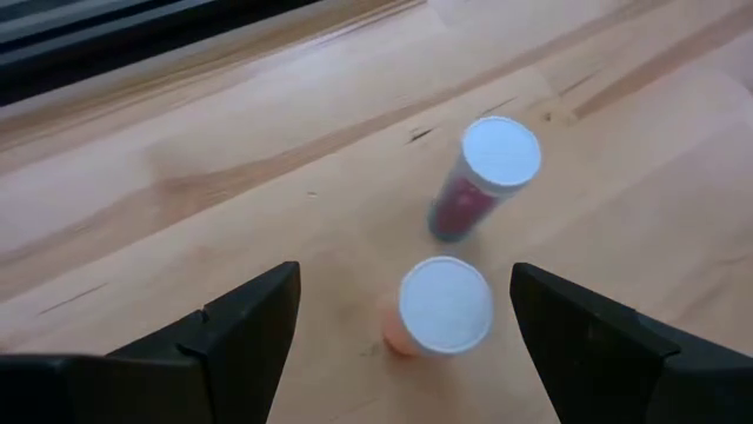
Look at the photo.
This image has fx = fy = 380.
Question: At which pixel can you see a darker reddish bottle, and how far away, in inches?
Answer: x=482, y=177, 5 in

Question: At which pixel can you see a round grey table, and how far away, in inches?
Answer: Not visible

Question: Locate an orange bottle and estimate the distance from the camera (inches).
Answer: x=438, y=309, 4 in

